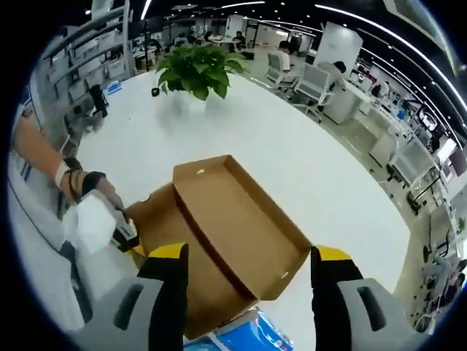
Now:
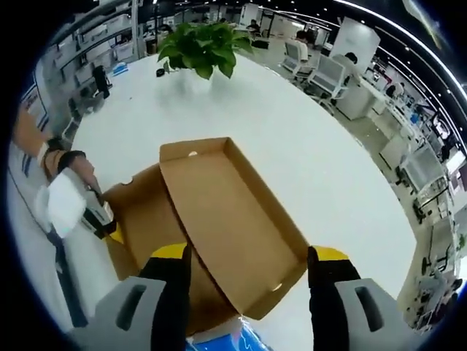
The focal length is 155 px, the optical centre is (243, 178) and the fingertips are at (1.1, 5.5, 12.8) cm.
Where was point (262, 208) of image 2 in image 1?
[264, 212]
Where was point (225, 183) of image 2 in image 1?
[230, 194]
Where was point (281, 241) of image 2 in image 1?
[283, 238]
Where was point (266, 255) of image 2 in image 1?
[273, 250]
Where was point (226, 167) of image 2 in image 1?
[230, 181]
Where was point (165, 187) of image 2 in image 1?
[180, 202]
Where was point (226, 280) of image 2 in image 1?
[243, 271]
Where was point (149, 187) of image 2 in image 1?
[166, 203]
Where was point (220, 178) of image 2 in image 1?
[226, 191]
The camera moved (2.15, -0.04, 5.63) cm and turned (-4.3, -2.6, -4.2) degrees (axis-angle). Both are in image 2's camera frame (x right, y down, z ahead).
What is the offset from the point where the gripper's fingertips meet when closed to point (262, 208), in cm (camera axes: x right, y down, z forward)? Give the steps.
In image 1: (264, 212)
Lens distortion: small
Corrected for the turn = (264, 212) rotated by (4.3, 2.6, 4.2) degrees = (269, 202)
Disparity in x = 269 - 262 = 7 px, too small to triangulate
Estimated depth ≈ 28.9 cm
Right of the camera = (x - centre x) * depth / focal length = (262 - 243) * 28.9 / 155 = 3.5 cm
Down from the camera = (y - centre y) * depth / focal length = (208 - 178) * 28.9 / 155 = 5.6 cm
From the fingertips = (right, down, depth) - fingertips = (3.5, 5.6, 28.9) - (1.1, 5.5, 12.8) = (2.4, 0.1, 16.1) cm
Between the fingers? no
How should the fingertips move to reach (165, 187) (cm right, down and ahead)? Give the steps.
In image 1: (180, 202)
Lens distortion: too large to triangulate
Estimated depth ≈ 30.1 cm
Right of the camera ≈ -16.9 cm
Down from the camera ≈ 2.0 cm
From the fingertips = (right, down, depth) - fingertips = (-16.9, 2.0, 30.1) - (1.1, 5.5, 12.8) = (-18.0, -3.5, 17.3) cm
Between the fingers? no
